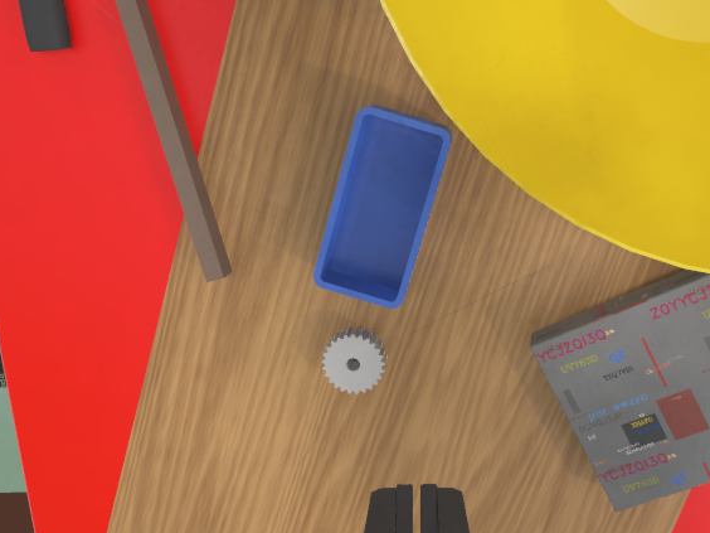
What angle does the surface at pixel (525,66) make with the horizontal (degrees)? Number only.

54

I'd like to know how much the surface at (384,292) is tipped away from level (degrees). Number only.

89

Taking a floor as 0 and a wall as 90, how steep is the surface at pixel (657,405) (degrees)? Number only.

9

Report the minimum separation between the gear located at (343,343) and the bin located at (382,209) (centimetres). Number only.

2

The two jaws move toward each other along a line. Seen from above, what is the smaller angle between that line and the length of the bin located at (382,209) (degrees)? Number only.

74

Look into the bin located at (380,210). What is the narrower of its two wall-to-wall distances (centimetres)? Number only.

3

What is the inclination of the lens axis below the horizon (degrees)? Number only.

73

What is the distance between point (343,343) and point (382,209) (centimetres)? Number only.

6

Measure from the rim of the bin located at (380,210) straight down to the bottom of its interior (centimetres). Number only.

2

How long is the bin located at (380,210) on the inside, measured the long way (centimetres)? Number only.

7

